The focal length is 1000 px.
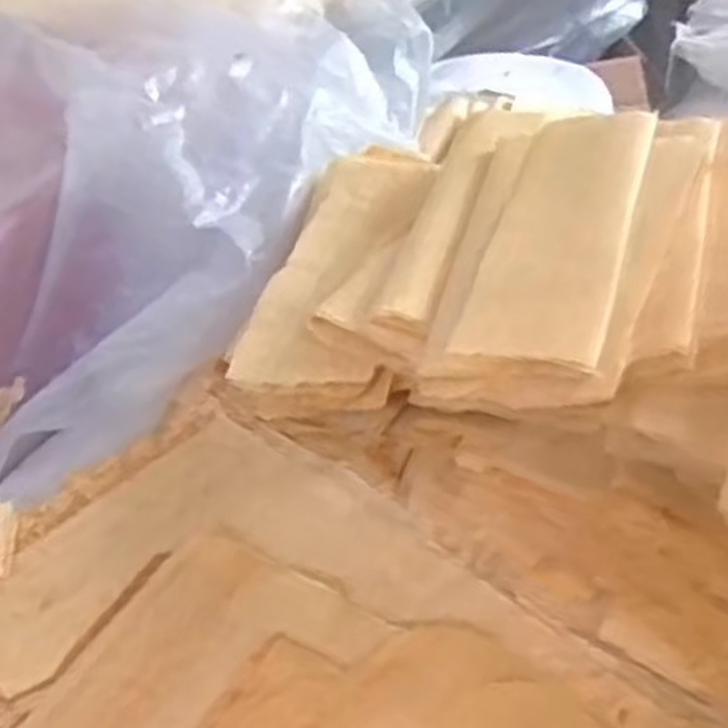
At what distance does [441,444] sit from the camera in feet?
2.547

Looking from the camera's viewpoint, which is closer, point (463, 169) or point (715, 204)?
point (715, 204)

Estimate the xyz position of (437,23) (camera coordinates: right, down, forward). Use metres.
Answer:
(0.099, -0.461, 1.345)

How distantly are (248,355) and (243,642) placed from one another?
0.723 ft

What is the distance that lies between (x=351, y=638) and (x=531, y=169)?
36.6 centimetres

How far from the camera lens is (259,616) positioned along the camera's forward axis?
2.318 ft

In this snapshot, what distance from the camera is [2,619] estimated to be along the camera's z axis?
719 mm

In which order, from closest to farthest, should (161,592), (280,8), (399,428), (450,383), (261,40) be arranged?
(450,383), (161,592), (399,428), (261,40), (280,8)

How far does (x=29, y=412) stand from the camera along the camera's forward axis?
2.790 ft

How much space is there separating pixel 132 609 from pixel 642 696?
1.127ft

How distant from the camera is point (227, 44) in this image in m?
1.024

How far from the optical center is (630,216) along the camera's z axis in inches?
27.35

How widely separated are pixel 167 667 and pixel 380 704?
0.146 meters

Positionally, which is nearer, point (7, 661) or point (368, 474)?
point (7, 661)

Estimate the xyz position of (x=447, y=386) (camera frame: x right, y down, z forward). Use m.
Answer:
(0.053, 0.014, 0.655)

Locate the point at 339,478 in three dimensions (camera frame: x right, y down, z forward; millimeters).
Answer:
(-20, 89, 793)

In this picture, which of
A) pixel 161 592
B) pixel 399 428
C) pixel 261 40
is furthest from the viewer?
pixel 261 40

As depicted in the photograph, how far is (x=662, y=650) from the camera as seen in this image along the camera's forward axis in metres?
0.666

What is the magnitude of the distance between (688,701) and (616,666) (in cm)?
4.6

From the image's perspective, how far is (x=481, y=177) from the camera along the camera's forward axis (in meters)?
0.798

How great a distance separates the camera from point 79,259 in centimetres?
95.0

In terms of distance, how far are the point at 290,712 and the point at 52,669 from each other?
0.173 meters

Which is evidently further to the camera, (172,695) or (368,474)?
(368,474)
